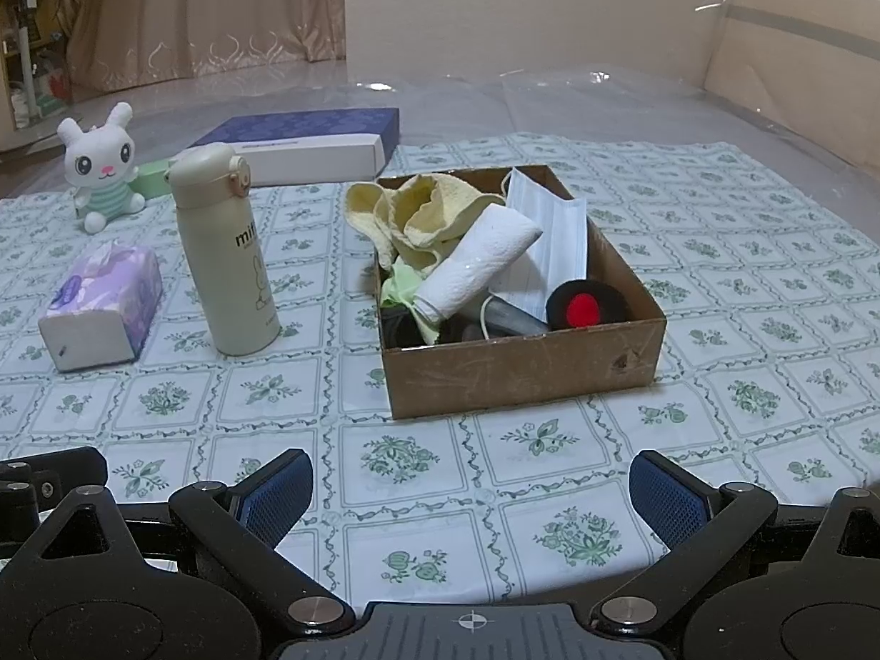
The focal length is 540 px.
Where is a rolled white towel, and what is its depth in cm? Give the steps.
Pixel: (477, 263)
Endpoints: (419, 316), (521, 214)
Span in the image = sqrt((521 - 419)^2 + (316 - 214)^2) = 144 px
True span ≈ 11.7 cm
Depth = focal length * true span / span in the image = 540 * 11.7 / 144 = 43.9 cm
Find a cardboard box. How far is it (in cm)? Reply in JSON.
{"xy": [523, 367], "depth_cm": 37.8}
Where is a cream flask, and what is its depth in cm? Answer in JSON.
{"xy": [227, 256], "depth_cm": 39.9}
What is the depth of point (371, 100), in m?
1.208
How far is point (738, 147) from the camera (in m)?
1.034
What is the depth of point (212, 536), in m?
0.071
